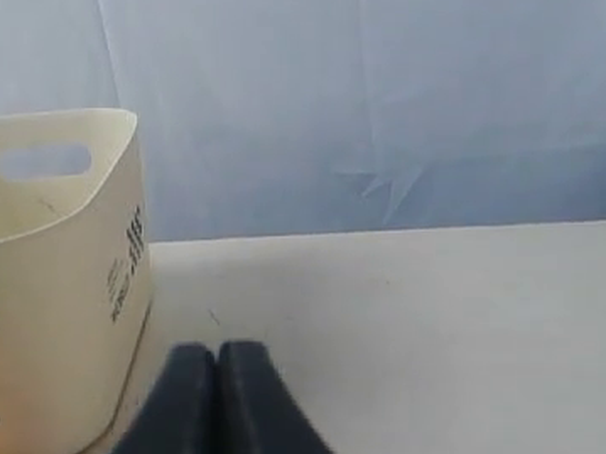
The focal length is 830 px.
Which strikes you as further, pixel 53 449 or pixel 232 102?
pixel 232 102

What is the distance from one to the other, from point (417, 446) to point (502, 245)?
0.245m

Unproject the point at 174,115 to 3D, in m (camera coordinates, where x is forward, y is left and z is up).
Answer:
(0.823, 0.129, 0.112)

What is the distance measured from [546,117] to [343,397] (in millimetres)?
396

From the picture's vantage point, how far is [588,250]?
25.36 inches

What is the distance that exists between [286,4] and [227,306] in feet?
1.012

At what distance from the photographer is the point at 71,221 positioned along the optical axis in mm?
432

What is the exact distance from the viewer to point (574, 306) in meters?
0.578

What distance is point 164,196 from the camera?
860mm

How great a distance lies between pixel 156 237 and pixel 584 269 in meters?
0.438

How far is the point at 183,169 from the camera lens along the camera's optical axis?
0.845m

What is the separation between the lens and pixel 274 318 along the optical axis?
59.5 cm

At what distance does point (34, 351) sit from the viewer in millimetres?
435

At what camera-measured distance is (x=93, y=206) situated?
0.456 meters

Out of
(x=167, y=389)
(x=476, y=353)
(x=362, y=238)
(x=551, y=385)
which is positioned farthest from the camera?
(x=362, y=238)

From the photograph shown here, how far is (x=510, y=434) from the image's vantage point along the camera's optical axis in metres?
0.465

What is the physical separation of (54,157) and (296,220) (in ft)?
0.937

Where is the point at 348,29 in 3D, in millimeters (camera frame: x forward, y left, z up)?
(770, -42, 183)

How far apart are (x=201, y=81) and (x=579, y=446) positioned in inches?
19.53

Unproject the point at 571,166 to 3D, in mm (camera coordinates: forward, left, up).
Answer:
(800, -246, 57)

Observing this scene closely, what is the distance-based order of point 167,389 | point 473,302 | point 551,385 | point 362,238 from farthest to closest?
point 362,238 → point 473,302 → point 551,385 → point 167,389

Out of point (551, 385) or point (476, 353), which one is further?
point (476, 353)

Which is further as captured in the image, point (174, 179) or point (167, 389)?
point (174, 179)
